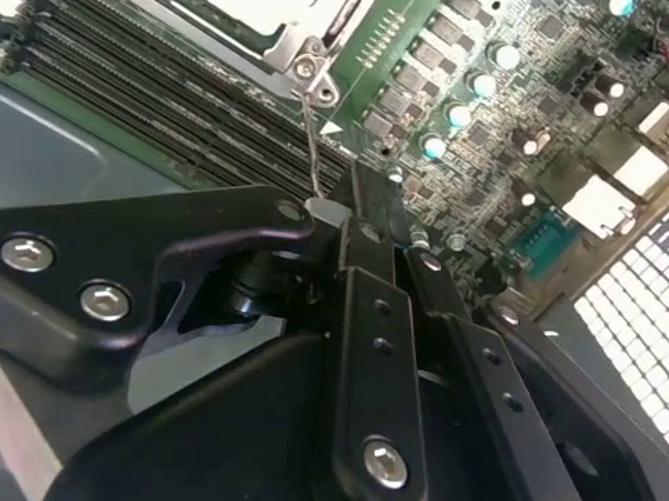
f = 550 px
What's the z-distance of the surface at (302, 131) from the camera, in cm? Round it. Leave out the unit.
21

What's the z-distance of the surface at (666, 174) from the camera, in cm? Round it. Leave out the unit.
20

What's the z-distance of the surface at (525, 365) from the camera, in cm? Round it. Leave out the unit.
11

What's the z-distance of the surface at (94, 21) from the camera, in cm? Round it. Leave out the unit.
19

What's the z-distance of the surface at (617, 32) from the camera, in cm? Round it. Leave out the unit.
20

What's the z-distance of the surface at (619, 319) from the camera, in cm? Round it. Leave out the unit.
19

